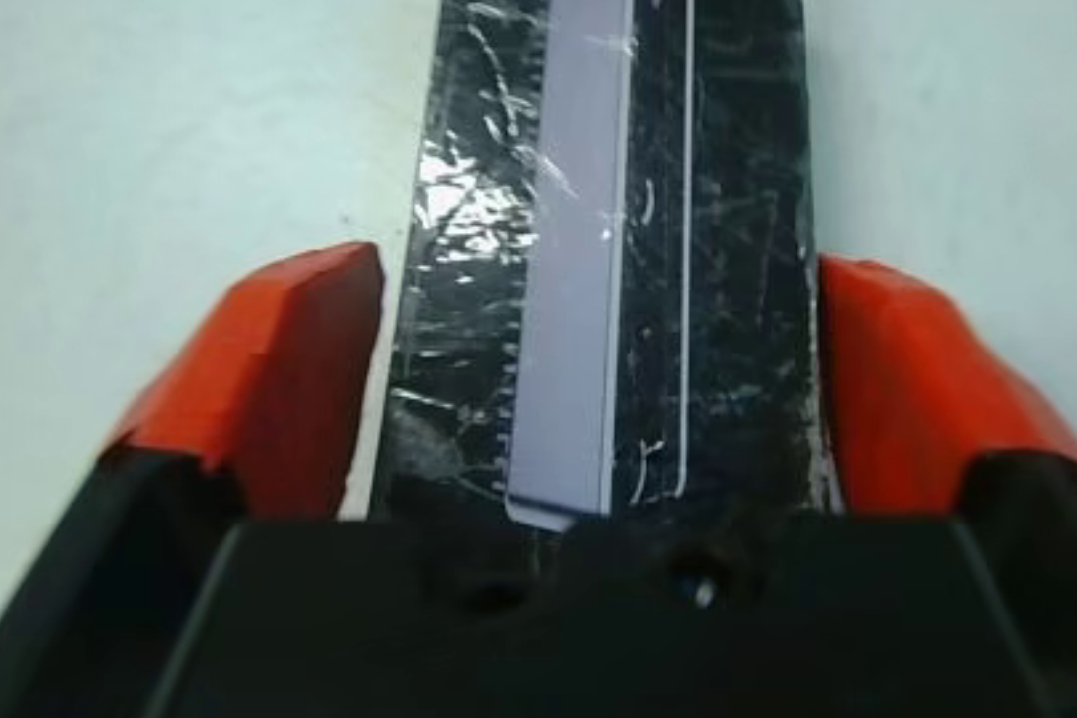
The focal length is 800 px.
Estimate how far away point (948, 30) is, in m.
0.15
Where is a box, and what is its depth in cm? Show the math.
Location: (607, 339)
Edge pixels: (416, 207), (809, 207)
Size in the image = 809 - 416 = 393 px
True size ~ 5.6 cm
Distance = focal length * true size / size in the image = 800 * 5.6 / 393 = 11.4 cm
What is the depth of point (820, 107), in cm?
14.7
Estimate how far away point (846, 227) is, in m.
0.14
